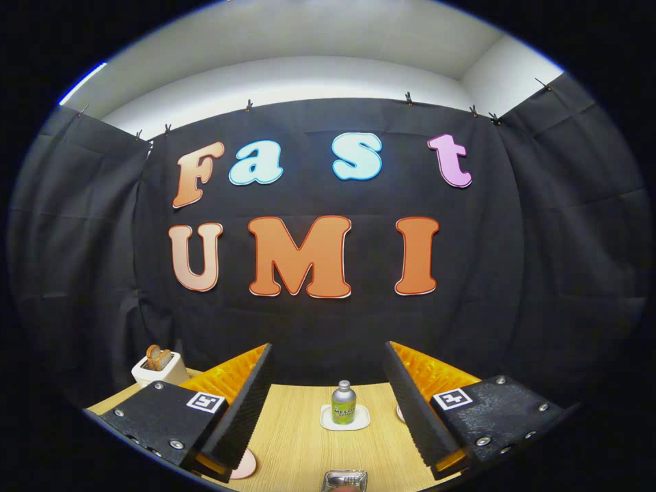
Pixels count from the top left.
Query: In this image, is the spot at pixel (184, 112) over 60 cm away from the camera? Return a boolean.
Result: True
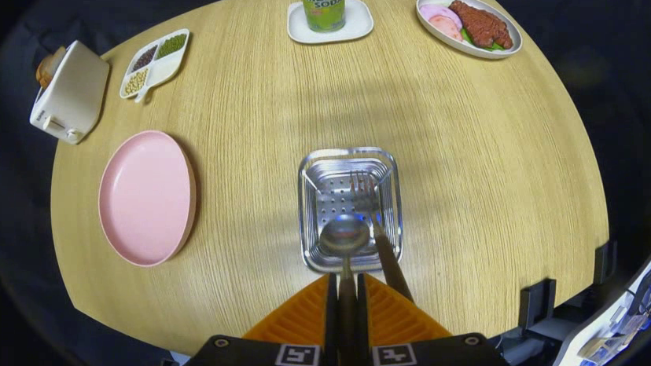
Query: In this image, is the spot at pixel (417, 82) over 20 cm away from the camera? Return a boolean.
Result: True
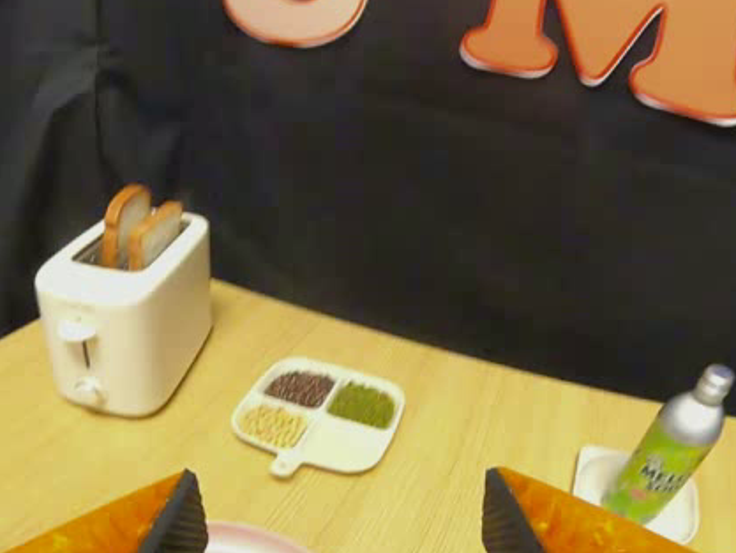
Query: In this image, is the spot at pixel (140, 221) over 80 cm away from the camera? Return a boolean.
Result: False
